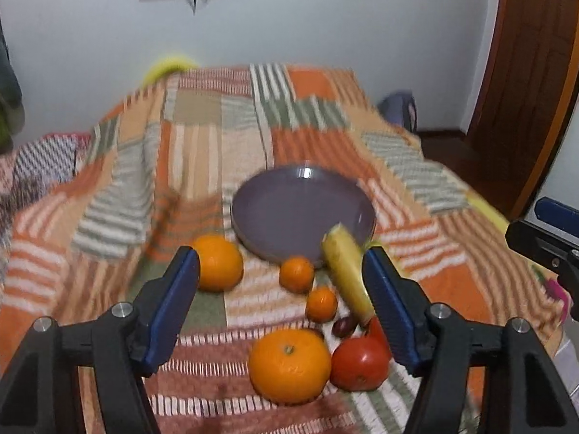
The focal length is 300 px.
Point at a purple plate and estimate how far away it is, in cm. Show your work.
Pixel: (285, 208)
Opposite edges: (231, 207), (374, 221)
Size in pixels = sqrt((374 - 231)^2 + (221 - 207)^2) = 144 px
Real size ≈ 19.1 cm
Distance = focal length * real size / size in pixels = 300 * 19.1 / 144 = 39.8 cm
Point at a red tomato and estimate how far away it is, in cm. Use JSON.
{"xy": [360, 361], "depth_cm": 19.0}
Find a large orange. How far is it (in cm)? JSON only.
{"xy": [290, 362], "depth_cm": 18.7}
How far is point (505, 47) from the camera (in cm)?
152.1
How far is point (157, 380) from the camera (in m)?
0.190
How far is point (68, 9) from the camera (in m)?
0.930
